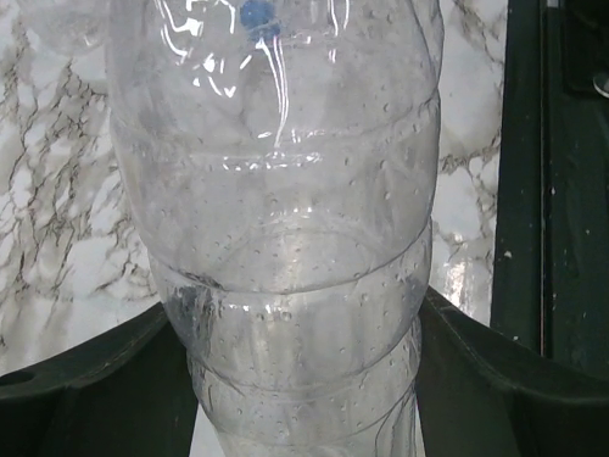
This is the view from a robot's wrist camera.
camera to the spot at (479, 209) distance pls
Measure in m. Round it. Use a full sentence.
Seen from the camera, the spot at (479, 209) lies at a depth of 0.33 m.
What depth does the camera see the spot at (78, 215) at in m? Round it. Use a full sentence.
The estimated depth of the spot at (78, 215) from the camera is 0.33 m.
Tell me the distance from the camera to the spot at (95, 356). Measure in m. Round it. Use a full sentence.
In camera coordinates, the spot at (95, 356) has a depth of 0.09 m.
